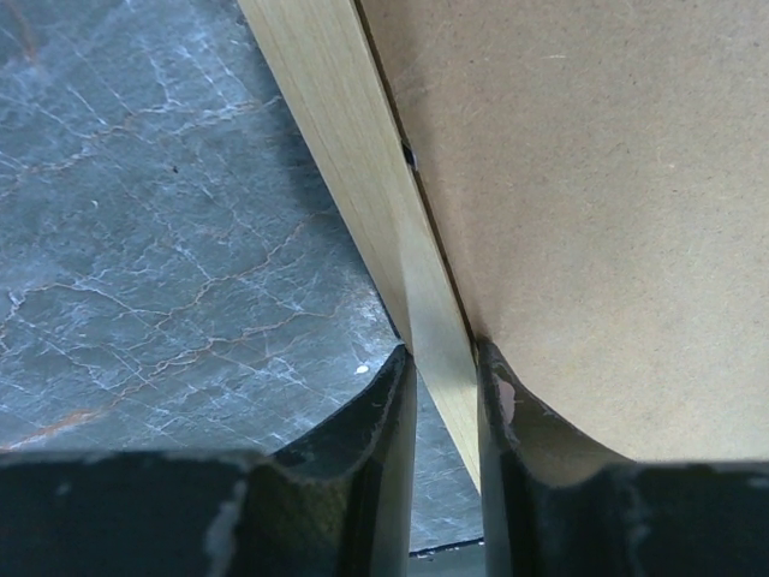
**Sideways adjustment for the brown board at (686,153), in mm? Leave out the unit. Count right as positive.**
+56

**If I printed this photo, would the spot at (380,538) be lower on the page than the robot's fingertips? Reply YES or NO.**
YES.

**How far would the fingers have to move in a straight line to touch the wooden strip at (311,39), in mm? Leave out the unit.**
90

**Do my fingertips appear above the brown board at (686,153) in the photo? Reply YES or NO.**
NO.

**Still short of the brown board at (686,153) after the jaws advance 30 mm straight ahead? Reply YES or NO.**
NO.

